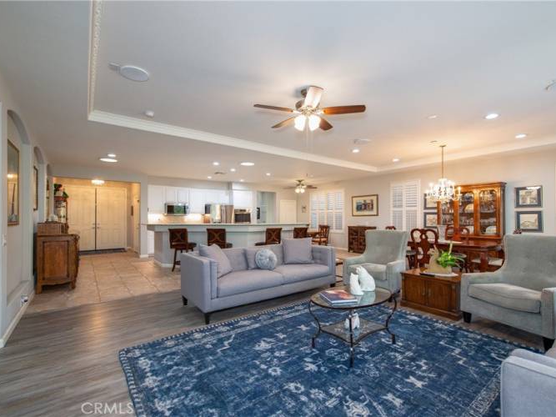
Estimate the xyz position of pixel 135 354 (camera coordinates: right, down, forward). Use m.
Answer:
(-1.25, 1.28, 2.43)

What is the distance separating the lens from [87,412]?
68.8 inches

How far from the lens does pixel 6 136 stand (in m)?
2.73

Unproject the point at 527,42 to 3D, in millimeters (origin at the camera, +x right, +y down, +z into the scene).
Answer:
(2092, -1397, 2382)

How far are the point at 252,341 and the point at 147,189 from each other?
711 centimetres

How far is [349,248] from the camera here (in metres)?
9.31

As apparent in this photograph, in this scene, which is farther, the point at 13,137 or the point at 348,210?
the point at 348,210

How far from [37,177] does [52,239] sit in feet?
5.40

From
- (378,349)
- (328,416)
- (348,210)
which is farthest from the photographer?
(348,210)

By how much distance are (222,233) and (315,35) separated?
15.3ft

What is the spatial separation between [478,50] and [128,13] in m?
2.86

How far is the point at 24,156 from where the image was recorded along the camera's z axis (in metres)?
3.91

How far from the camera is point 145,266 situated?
6734 millimetres

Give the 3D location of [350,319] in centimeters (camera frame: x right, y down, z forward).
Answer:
(64, 99, 250)

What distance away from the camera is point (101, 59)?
8.37 feet

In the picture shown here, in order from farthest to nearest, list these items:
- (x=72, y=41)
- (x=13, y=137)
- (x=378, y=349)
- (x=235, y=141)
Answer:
1. (x=235, y=141)
2. (x=13, y=137)
3. (x=378, y=349)
4. (x=72, y=41)

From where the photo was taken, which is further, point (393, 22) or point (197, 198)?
point (197, 198)

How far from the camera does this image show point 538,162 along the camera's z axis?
18.8ft

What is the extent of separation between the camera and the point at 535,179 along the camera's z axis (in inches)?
226

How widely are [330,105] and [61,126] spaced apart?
3.81 metres

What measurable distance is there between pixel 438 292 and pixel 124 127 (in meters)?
4.74

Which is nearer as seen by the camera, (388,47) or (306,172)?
(388,47)

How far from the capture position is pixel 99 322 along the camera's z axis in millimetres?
3191
